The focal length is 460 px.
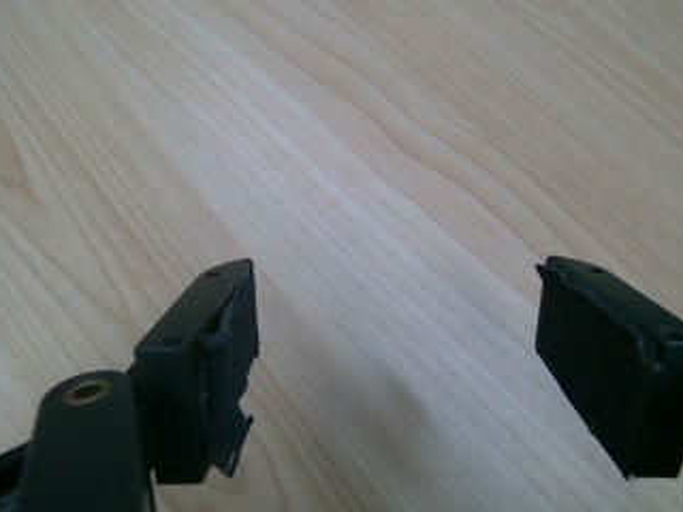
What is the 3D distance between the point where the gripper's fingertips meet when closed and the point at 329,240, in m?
0.044

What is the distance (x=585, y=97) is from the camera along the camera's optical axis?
0.201 meters

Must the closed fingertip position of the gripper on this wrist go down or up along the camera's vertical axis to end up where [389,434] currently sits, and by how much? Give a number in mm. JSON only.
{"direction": "down", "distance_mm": 41}

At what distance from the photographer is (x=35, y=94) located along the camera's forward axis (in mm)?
152

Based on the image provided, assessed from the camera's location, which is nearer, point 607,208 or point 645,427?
point 645,427

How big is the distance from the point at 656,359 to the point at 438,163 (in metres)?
0.117

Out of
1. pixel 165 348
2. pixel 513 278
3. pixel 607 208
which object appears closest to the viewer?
pixel 165 348

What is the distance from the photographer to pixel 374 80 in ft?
0.597

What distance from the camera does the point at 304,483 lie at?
120 millimetres

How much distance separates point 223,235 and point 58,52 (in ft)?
0.293

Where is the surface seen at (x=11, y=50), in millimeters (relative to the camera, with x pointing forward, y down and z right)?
(158, -69, -110)

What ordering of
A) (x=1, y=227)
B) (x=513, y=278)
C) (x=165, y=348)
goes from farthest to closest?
1. (x=513, y=278)
2. (x=1, y=227)
3. (x=165, y=348)

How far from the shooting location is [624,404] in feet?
0.231

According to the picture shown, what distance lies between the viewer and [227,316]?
0.078m

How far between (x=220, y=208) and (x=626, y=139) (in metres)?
0.171

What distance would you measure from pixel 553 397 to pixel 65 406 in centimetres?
13.2

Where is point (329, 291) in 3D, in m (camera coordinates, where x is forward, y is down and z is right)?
(0.143, 0.011, -0.003)

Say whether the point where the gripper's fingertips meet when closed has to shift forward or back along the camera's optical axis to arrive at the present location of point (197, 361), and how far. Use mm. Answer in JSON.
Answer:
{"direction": "back", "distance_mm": 43}

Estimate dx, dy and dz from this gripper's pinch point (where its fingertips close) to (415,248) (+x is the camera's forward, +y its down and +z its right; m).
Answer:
(0.042, -0.011, 0.011)

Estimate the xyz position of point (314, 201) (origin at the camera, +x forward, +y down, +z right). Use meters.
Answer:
(0.154, -0.018, -0.009)

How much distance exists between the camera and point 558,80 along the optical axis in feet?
0.664

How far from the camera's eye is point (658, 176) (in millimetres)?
189

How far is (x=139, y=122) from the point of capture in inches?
6.10

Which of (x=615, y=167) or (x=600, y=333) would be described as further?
(x=615, y=167)

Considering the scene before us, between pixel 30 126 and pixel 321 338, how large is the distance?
0.112 metres

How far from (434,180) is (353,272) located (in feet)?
0.160

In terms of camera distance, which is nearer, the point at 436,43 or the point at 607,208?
the point at 607,208
